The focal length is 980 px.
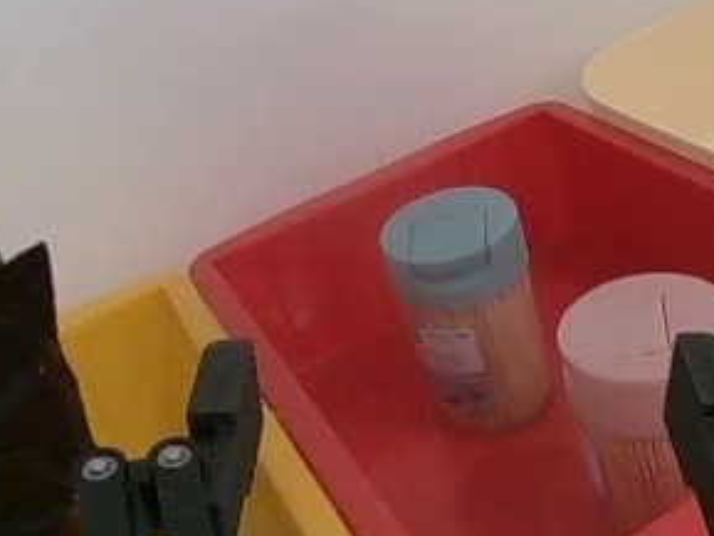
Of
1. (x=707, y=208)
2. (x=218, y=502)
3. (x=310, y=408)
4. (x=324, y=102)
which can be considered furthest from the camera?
(x=324, y=102)

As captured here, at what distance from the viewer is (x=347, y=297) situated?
1.410 ft

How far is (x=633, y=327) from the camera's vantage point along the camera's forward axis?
0.262 meters

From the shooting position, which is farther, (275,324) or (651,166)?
(275,324)

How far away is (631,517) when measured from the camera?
274mm

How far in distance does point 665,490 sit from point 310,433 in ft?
0.338

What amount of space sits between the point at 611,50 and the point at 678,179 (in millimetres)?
122

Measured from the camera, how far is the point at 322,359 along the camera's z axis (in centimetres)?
43.5

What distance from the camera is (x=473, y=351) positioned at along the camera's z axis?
0.343 m

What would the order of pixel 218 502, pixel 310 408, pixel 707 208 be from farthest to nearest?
pixel 707 208
pixel 310 408
pixel 218 502

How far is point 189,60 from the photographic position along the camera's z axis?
43.3 centimetres

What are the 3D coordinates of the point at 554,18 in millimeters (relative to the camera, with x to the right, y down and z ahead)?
(101, -127, 488)

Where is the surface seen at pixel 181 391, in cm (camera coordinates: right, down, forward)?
(-7.2, 5.1, 41.3)

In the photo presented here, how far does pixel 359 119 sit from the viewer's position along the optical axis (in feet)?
1.545

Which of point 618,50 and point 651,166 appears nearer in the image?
point 651,166

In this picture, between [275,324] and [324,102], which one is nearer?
[275,324]

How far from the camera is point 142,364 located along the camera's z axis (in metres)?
0.406

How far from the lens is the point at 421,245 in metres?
0.336

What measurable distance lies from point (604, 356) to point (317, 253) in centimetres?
18.4

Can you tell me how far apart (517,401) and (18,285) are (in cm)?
19.4

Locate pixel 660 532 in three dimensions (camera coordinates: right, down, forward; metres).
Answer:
(0.070, 0.061, 0.218)

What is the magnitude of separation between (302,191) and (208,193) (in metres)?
0.045

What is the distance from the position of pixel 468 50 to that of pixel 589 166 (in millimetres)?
103
